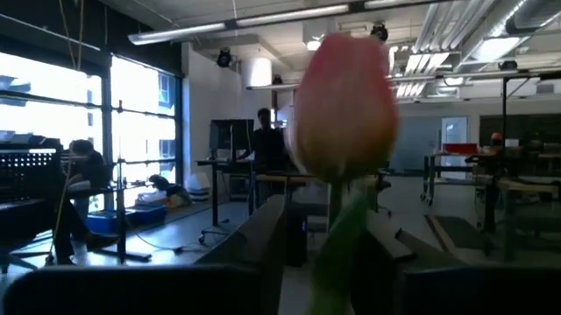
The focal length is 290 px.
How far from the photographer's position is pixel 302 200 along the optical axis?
3.25 m

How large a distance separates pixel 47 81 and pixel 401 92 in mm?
5240

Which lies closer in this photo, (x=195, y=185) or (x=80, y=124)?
(x=80, y=124)

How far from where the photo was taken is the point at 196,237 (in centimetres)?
356.2

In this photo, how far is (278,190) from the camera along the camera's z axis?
3.32 metres

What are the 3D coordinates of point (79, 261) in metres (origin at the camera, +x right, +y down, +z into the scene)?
(-1.954, 0.966, 2.647)

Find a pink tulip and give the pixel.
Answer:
(344, 108)

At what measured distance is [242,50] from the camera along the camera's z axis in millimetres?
5180

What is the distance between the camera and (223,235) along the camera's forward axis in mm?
3591

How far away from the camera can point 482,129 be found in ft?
15.77

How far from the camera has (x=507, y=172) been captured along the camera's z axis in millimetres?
3096

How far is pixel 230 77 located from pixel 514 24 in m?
4.45

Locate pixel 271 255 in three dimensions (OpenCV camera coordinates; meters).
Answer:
(-0.004, 0.023, 0.067)

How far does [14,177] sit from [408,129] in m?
5.22

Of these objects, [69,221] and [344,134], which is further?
[69,221]

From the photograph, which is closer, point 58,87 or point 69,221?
point 69,221

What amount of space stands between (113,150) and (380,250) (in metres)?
4.78

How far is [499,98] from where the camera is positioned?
4.77m
